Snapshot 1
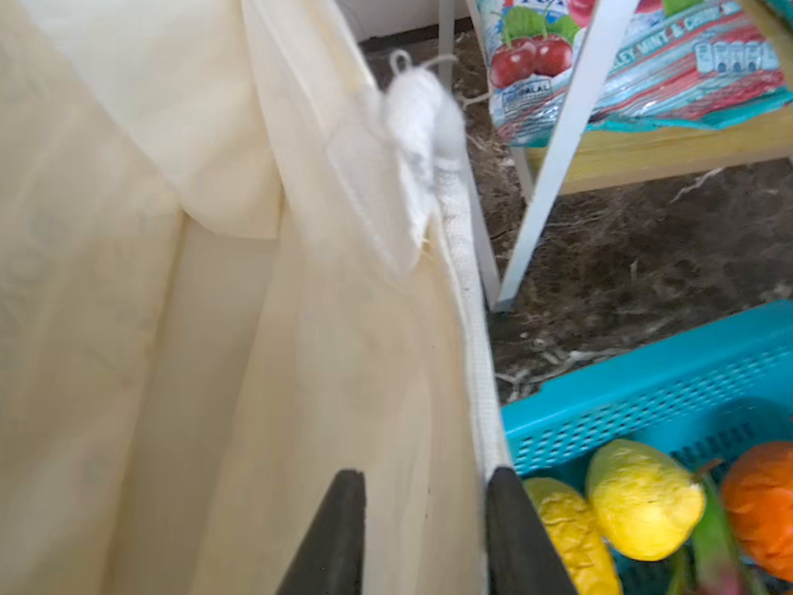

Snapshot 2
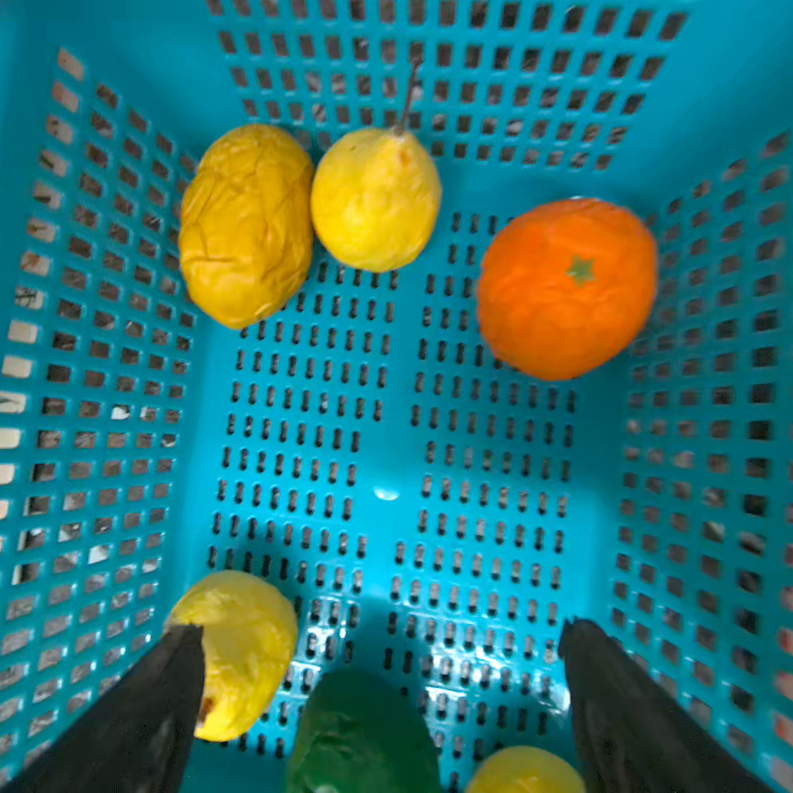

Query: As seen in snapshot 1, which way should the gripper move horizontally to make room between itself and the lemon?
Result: Left.
